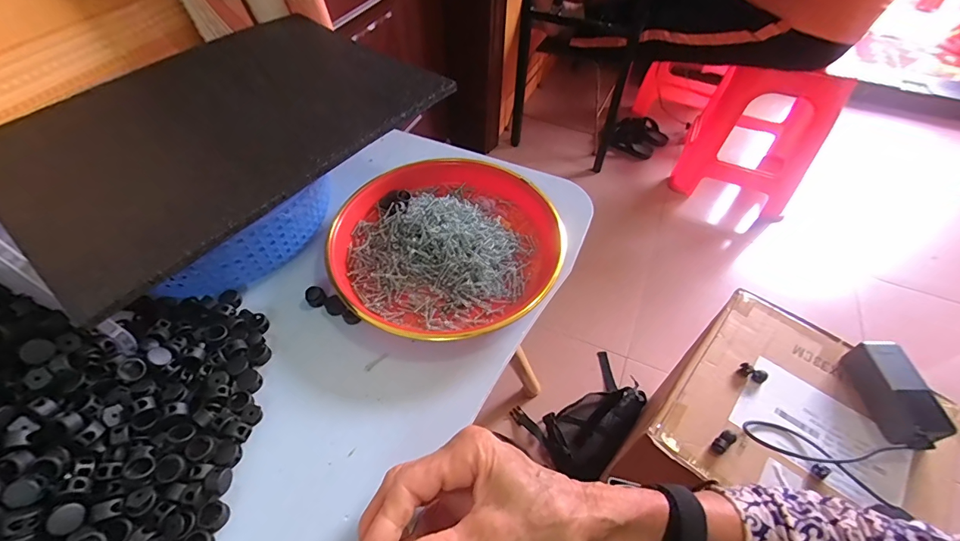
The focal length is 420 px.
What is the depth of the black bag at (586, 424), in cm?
97.3
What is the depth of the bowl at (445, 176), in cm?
40.9
